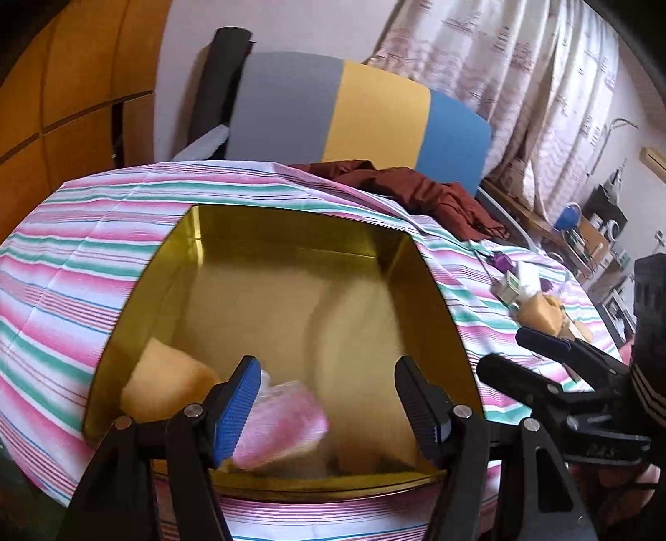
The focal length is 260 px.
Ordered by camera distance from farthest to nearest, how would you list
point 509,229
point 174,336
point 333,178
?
point 509,229 > point 333,178 > point 174,336

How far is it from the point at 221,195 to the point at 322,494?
0.415 m

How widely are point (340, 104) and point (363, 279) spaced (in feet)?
2.694

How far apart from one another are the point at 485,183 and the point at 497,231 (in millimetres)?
915

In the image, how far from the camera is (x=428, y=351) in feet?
0.763

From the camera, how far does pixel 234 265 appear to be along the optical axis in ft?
0.894

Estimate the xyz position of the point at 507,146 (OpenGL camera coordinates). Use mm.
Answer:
(981, 726, -1082)

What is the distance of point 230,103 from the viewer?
0.820m

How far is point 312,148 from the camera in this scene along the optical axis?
0.894m

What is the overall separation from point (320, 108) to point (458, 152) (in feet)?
2.039

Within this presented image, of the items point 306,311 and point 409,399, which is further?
point 306,311

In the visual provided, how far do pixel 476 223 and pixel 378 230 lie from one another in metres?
0.372

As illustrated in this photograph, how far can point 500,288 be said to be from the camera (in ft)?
1.170

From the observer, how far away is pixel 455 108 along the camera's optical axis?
0.874 meters

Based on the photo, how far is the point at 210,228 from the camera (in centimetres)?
28.5

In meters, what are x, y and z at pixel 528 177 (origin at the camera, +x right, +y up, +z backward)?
(1.055, 0.528, -1.023)

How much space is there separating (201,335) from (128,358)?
0.071 metres

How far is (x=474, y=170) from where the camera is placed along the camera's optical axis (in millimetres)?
1016

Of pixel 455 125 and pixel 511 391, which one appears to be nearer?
pixel 511 391

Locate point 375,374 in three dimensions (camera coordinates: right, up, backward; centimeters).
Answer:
(3.8, -9.2, -21.3)

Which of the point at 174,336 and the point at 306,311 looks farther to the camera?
the point at 306,311

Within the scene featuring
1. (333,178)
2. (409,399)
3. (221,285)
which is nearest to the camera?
(409,399)

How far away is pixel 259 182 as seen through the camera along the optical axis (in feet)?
1.383
